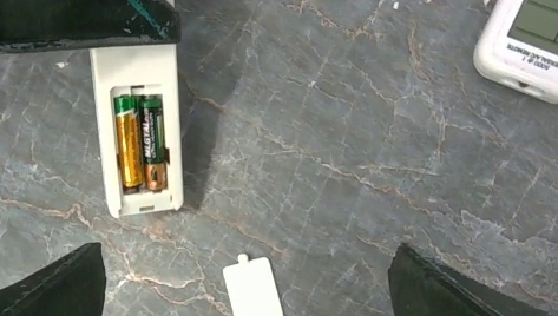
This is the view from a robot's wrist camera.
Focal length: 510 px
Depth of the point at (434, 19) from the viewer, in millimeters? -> 255 mm
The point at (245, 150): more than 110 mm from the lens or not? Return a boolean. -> true
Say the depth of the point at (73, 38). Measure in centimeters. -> 19.2 cm
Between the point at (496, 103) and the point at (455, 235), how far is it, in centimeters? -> 6.5 cm
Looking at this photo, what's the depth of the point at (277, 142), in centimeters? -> 25.6 cm
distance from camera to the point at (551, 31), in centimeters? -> 22.7 cm
